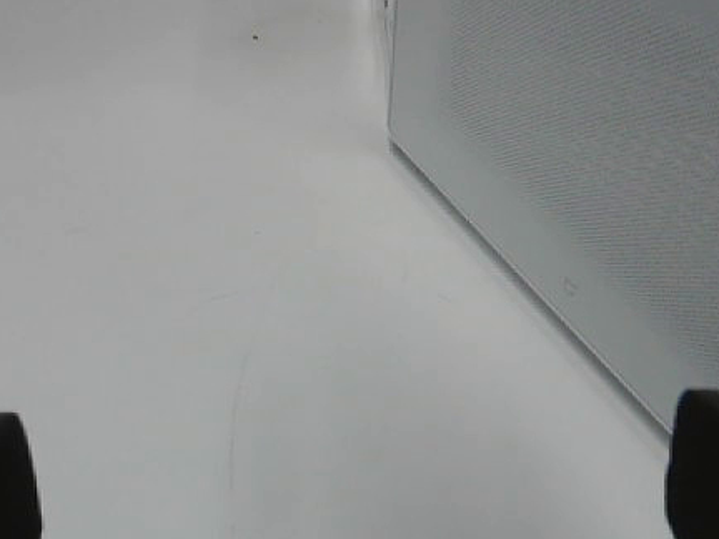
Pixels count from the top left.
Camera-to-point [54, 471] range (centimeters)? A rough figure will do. 39 cm.
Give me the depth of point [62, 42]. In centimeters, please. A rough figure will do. 64 cm.
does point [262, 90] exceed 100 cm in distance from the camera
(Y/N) N.
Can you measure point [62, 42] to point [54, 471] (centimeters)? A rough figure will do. 37 cm.
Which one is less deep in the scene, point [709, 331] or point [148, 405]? Point [709, 331].
